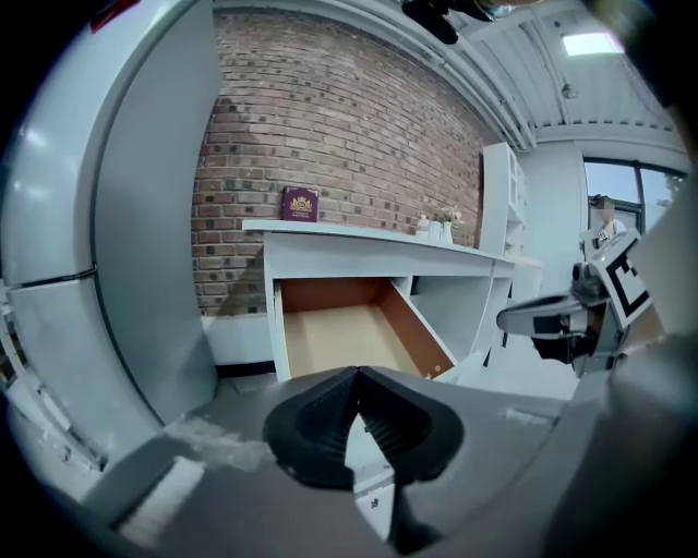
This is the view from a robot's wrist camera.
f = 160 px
Q: From this vantage point, how far off is pixel [230, 283] in cm?
A: 67.5 cm.
Q: I need to know which of pixel [343, 346] and pixel [247, 195] is farther from the camera.
A: Pixel [247, 195].
Q: Could you check if pixel [308, 162] is closer to the camera than 160 cm? (Y/N)
A: Y.
Q: Could you estimate how far pixel [272, 145] is from the camera in cm?
A: 58.8 cm.
Q: What is the direct line distance between pixel [230, 283] and pixel [249, 246] in cm?
A: 19.8 cm.
Q: How far back from the lens is pixel [249, 246] in cm?
A: 67.6 cm.
Q: How far away does pixel [221, 191] sit from the point where this was shot in cm?
A: 55.8 cm.
